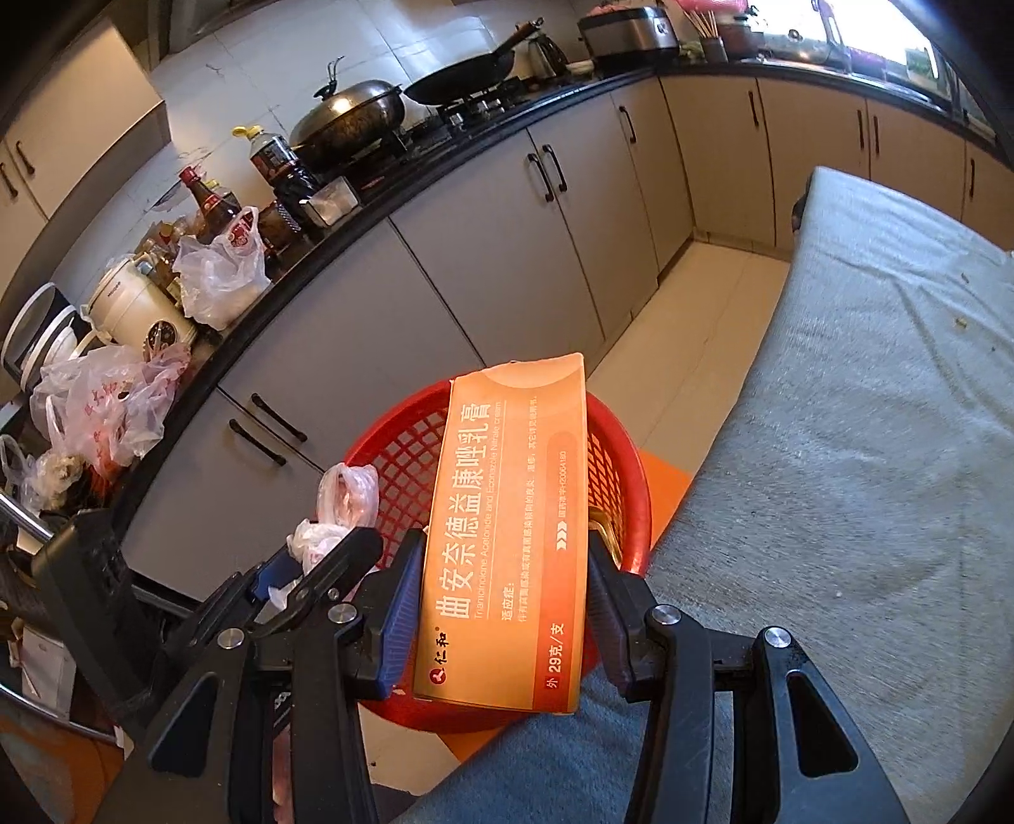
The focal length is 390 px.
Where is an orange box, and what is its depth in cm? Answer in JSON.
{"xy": [505, 573], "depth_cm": 9.8}
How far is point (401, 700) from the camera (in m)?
0.152
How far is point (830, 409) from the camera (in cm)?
13.7
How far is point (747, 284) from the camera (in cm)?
109.9
